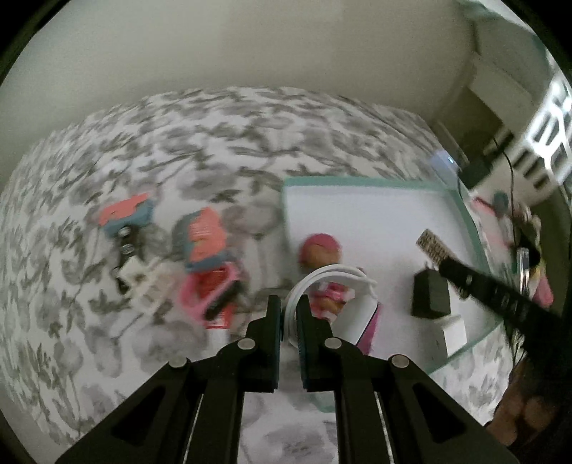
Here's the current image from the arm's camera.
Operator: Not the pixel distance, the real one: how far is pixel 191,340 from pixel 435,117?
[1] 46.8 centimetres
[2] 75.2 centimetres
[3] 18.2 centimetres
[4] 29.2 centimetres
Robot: 2
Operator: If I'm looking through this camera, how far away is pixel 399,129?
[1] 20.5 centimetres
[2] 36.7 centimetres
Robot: 2
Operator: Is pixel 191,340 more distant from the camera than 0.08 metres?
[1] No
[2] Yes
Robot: 2
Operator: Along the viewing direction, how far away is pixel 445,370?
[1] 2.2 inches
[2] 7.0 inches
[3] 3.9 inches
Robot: 2
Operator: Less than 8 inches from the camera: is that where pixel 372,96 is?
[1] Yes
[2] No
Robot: 2
